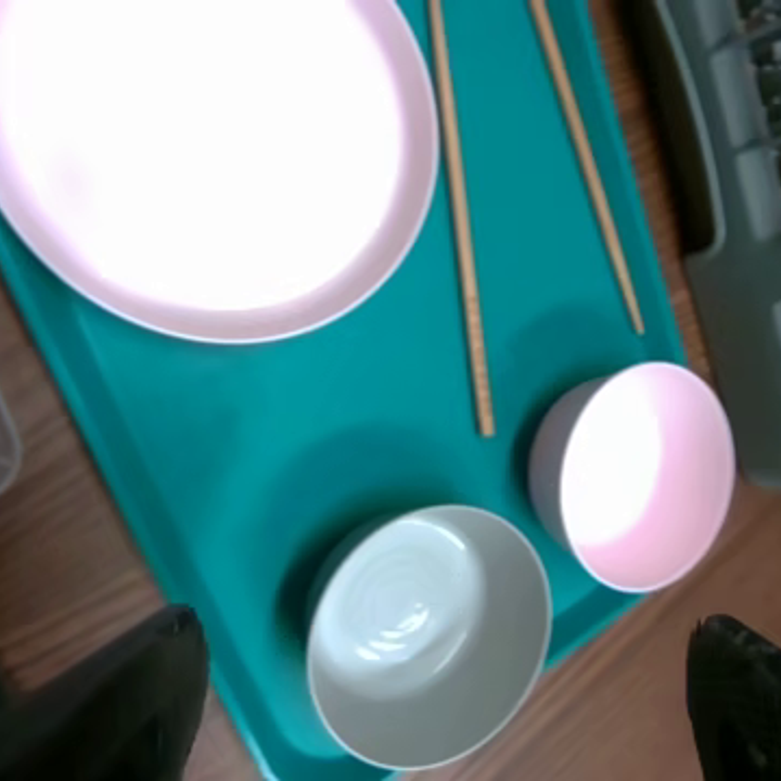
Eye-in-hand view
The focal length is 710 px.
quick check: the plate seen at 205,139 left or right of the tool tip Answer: Left
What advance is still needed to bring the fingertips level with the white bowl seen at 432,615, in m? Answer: 0.202 m
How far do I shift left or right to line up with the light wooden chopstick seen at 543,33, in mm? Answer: 49 mm to the right
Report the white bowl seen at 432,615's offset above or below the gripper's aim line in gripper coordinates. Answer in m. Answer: 0.187 m down
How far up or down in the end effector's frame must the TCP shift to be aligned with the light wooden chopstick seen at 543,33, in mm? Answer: 80 mm up
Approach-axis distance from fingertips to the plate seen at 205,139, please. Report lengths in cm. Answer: 24.5 cm
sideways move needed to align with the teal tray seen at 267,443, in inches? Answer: 3.3 in to the left
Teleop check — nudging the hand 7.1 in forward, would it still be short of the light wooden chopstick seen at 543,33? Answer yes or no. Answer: Yes
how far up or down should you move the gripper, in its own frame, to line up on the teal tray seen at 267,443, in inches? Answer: 3.6 in down
